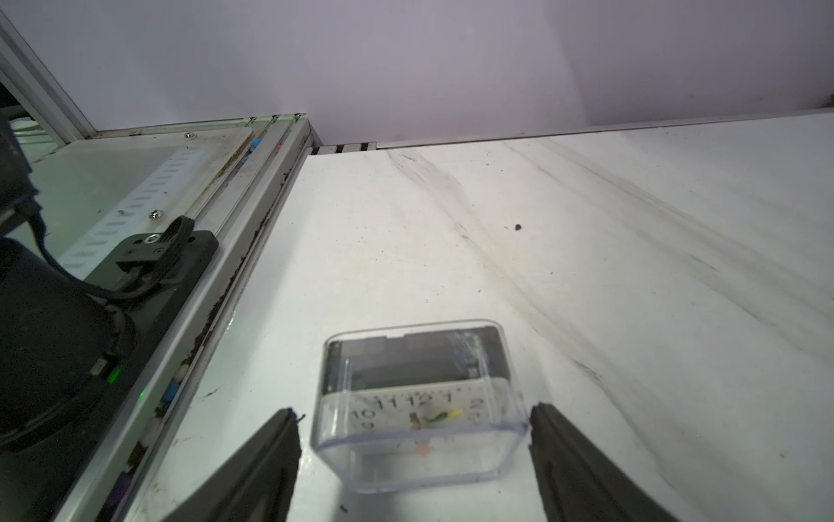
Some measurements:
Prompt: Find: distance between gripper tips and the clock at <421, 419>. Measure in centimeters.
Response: about 1.4 centimeters

